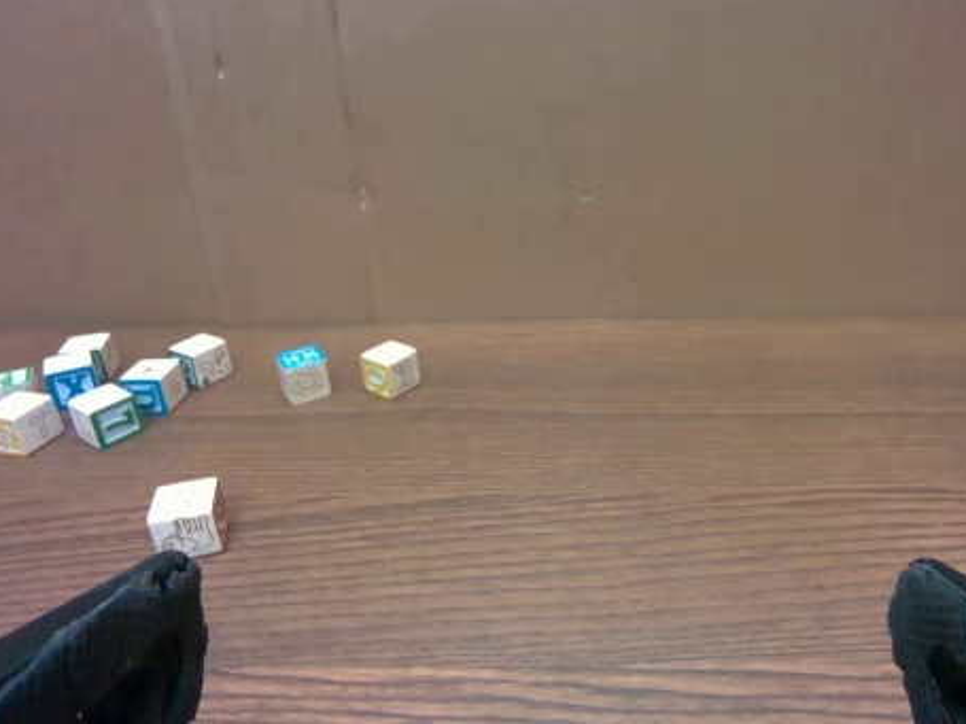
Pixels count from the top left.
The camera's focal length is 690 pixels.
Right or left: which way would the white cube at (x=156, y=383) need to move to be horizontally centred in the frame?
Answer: right
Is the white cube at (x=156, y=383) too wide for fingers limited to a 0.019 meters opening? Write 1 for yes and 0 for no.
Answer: 1
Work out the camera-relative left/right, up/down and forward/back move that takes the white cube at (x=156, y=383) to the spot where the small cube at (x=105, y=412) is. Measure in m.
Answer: left: 0.014, down: 0.017 and back: 0.034
